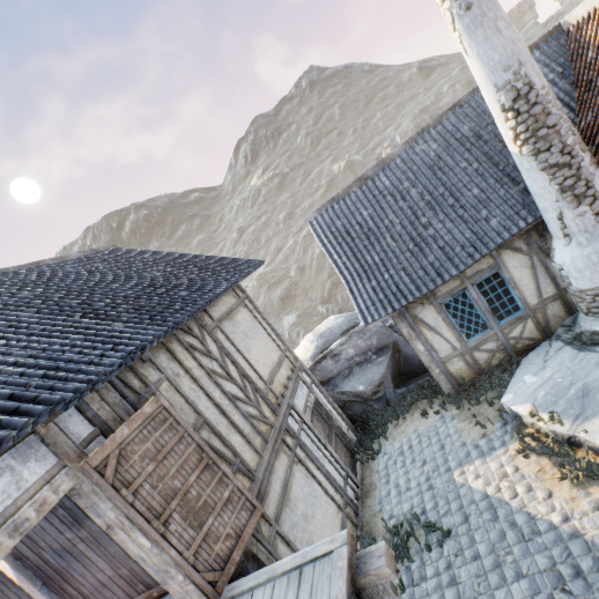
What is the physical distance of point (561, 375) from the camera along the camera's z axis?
23.6 ft

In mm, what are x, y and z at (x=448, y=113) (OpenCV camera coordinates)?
(3889, -4808, 9637)

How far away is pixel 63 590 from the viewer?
546 centimetres

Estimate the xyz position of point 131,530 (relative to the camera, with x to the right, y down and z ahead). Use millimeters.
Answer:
(-1793, 2479, 3966)

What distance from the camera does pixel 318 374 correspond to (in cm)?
1180

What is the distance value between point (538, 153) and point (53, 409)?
8393mm

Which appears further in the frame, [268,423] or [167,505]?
[268,423]

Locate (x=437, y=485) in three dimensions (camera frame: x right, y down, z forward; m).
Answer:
(2.91, 3.89, 7.45)

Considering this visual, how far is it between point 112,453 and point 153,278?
4.83 m

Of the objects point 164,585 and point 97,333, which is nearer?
point 164,585

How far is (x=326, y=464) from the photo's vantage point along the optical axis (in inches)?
324

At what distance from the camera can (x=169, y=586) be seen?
4.13 metres

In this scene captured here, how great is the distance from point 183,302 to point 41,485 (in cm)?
358

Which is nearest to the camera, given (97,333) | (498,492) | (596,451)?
(97,333)

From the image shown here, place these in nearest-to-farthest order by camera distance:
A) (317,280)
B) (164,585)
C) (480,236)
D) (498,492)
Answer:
(164,585), (498,492), (480,236), (317,280)

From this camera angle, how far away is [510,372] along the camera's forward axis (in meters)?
8.58

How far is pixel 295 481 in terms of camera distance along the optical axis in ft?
22.5

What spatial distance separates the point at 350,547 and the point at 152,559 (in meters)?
2.21

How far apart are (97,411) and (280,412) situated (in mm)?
4027

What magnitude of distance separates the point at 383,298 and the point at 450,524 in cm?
486

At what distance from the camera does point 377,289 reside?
29.9ft

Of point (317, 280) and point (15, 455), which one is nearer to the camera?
point (15, 455)

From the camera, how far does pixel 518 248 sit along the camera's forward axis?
8363 millimetres
